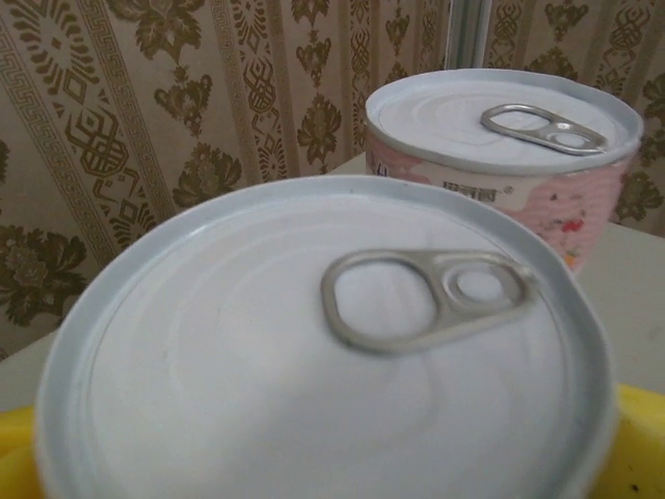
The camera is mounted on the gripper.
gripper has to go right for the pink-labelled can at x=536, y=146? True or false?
true
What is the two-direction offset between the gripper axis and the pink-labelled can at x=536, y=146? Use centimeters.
4.8 centimeters right / 5.2 centimeters up
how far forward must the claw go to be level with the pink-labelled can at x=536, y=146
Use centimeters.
3.2 centimeters
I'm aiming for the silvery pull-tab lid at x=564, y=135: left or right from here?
right
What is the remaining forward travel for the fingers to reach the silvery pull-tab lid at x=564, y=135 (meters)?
0.037 meters
